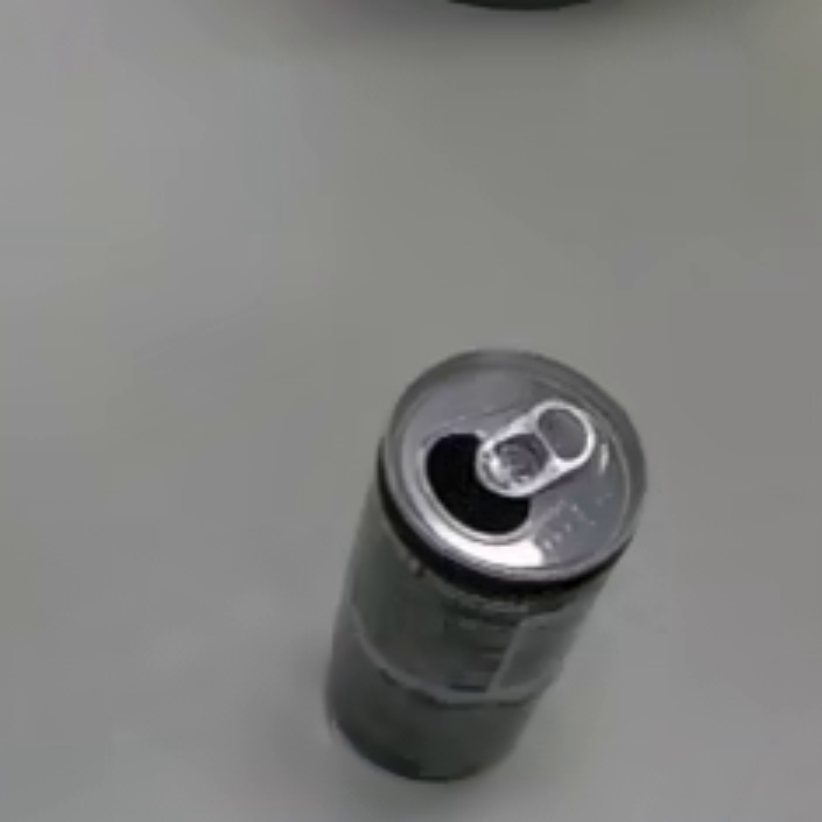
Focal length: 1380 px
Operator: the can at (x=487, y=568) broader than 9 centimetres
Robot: no
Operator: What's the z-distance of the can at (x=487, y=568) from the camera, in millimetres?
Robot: 255
